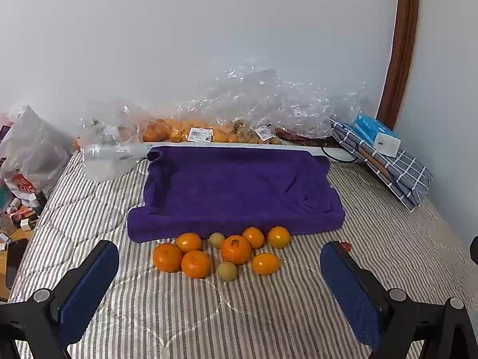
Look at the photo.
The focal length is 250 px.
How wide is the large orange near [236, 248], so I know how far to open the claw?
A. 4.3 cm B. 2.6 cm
A
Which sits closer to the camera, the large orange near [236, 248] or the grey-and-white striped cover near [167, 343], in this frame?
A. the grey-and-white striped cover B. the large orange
A
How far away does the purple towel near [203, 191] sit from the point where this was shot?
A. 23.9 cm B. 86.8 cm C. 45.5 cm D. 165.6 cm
C
